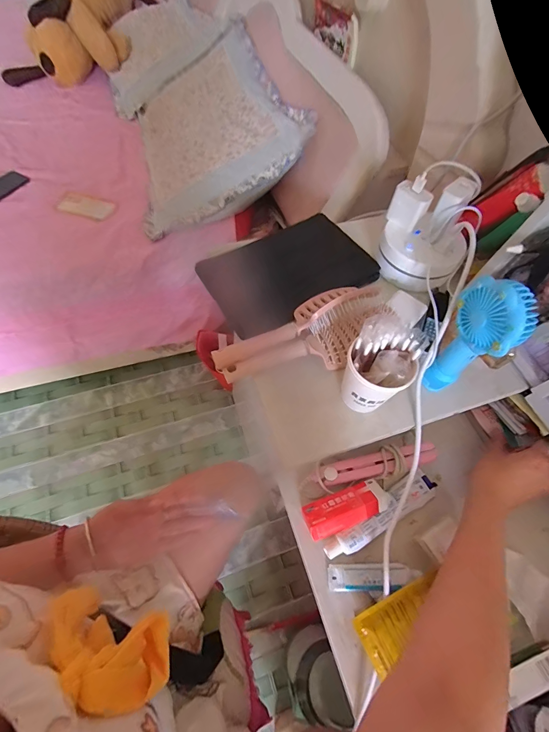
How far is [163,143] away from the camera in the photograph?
1064mm

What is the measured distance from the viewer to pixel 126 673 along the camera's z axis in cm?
24.3

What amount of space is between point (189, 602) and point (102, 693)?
0.918 ft

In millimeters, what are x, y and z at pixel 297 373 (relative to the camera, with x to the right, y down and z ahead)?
(30, 10, 432)

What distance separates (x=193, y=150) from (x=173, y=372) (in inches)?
27.71

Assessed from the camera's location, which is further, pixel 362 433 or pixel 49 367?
pixel 49 367

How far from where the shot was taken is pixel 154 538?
16.85 inches

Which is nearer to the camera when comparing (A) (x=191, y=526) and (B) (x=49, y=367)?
(A) (x=191, y=526)

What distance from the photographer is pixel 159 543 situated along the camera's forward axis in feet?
1.413

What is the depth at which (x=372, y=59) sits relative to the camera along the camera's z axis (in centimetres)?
75.7

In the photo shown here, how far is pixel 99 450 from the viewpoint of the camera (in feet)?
3.537

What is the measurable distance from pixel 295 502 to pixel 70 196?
0.973 metres

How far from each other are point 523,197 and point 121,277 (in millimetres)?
887

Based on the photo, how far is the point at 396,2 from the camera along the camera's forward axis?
25.50 inches

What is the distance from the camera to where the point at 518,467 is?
405mm

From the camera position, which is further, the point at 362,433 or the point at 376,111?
the point at 376,111

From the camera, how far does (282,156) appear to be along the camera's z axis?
0.801 m

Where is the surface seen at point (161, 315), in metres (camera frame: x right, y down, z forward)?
(-0.348, -0.154, 1.029)

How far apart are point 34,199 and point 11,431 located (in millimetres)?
735

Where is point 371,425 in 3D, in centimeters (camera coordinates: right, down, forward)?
(11.8, 7.2, 40.7)

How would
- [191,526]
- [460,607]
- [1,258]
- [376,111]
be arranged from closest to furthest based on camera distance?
[460,607], [191,526], [376,111], [1,258]

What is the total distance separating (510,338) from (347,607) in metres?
0.357

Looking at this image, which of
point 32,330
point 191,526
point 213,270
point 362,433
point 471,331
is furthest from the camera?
point 32,330
